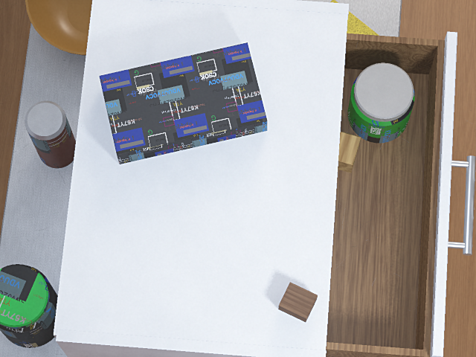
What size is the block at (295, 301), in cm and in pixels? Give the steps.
Physical size: about 3.4 cm
Edges: (283, 295), (311, 308)
Size in the image = sqrt((311 - 283)^2 + (308 - 295)^2) = 31 px
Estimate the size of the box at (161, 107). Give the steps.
Physical size: about 17.4 cm
Edges: (108, 120), (258, 86)
Size in the image = sqrt((258 - 108)^2 + (120 - 86)^2) = 154 px
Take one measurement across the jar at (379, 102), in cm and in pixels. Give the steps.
Physical size: about 7.5 cm
Edges: (350, 95), (411, 110)
Size in the image = sqrt((411 - 350)^2 + (110 - 95)^2) = 63 px
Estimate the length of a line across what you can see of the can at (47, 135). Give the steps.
Physical size: about 5.2 cm
Edges: (32, 143), (69, 126)
Size in the image = sqrt((69 - 32)^2 + (143 - 126)^2) = 41 px
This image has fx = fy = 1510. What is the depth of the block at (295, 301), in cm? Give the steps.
Distance from the camera = focal length * physical size / size in the image = 1510 * 3.4 / 31 = 165.6 cm
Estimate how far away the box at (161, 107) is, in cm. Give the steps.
Distance from the camera = focal length * physical size / size in the image = 1510 * 17.4 / 154 = 170.6 cm
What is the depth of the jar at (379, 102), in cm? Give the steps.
Distance from the camera = focal length * physical size / size in the image = 1510 * 7.5 / 63 = 179.8 cm
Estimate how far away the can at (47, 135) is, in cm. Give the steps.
Distance from the camera = focal length * physical size / size in the image = 1510 * 5.2 / 41 = 191.5 cm
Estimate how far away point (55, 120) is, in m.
1.914
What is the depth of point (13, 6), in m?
3.025
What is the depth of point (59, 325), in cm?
167.6
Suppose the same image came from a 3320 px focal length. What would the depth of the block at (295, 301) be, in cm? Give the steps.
Distance from the camera = focal length * physical size / size in the image = 3320 * 3.4 / 31 = 364.1 cm
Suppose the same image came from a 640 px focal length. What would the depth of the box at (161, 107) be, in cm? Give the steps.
Distance from the camera = focal length * physical size / size in the image = 640 * 17.4 / 154 = 72.3 cm
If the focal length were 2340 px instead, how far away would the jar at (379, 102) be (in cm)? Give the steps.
Distance from the camera = focal length * physical size / size in the image = 2340 * 7.5 / 63 = 278.6 cm
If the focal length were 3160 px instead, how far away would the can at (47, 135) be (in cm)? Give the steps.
Distance from the camera = focal length * physical size / size in the image = 3160 * 5.2 / 41 = 400.8 cm
